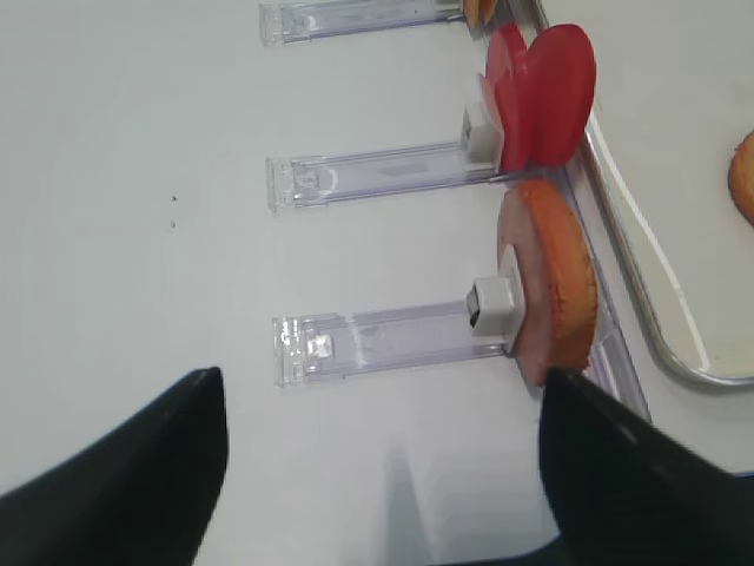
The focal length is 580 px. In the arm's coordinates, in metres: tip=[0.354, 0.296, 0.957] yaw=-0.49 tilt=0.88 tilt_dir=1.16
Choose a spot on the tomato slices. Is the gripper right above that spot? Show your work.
Tomato slices: at (542, 96)
Spot straight below the gripper: (413, 496)
Offset right in the picture ≈ 0.080 m
Offset up in the picture ≈ 0.194 m
Picture right, in the arm's axes = (cos(yaw), sin(yaw)) = (cos(-0.49), sin(-0.49)) = (0.882, -0.471)
Picture up, in the arm's axes = (-sin(yaw), cos(yaw)) = (0.471, 0.882)
Move = offset right × picture right + offset up × picture up = 0.080 × (0.882, -0.471) + 0.194 × (0.471, 0.882) = (0.162, 0.133) m
Goal = tip + move = (0.354, 0.296) + (0.162, 0.133) = (0.516, 0.429) m
Distance to move = √(0.162² + 0.133²) = 0.210 m
Lined up (within 0.02 m)? 0.210 ≥ 0.02, so no
